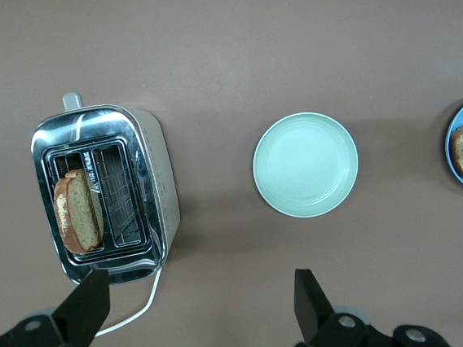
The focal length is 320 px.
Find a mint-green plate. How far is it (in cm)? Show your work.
Pixel: (305, 166)
Edges: (253, 165), (358, 165)
Span in the image = 358 − 253 = 105 px
Real span ≈ 19.9 cm
Distance = focal length × real span / span in the image = 320 × 19.9 / 105 = 60.6 cm
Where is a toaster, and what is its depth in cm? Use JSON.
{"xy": [147, 186], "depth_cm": 42.7}
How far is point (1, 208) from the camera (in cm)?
60.8
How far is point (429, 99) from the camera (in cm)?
60.4
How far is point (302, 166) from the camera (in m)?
0.61
